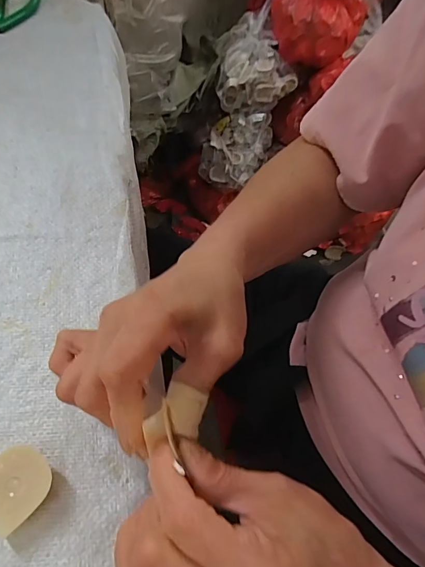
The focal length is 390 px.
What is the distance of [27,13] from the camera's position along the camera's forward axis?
483mm

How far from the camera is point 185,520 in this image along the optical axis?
13.8 centimetres

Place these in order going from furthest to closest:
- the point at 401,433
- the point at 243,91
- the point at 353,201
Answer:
1. the point at 243,91
2. the point at 353,201
3. the point at 401,433

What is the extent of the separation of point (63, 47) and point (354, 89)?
331mm

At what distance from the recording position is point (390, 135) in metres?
0.27

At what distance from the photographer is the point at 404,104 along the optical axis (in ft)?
0.84

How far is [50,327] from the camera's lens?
275mm

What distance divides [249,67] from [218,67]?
0.09 metres

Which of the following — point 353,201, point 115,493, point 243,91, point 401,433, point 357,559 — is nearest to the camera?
point 357,559

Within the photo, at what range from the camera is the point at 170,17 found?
3.333ft

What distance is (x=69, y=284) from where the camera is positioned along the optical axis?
0.978 feet

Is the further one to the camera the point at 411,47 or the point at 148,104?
the point at 148,104

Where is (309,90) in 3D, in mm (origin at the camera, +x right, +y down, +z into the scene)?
(233, -488, 1166)

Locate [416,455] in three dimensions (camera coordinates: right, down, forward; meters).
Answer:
(0.120, 0.107, 0.246)

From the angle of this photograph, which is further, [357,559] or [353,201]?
[353,201]

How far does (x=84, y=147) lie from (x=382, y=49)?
0.24 metres

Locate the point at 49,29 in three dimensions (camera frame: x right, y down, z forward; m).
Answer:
(-0.192, -0.283, 0.468)

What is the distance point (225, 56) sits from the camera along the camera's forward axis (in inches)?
45.98

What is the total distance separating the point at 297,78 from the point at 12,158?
97.8cm

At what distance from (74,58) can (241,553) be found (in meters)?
0.49

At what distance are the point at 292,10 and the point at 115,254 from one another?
102.5cm

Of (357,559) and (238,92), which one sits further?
(238,92)

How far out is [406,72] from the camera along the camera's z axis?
0.26 meters
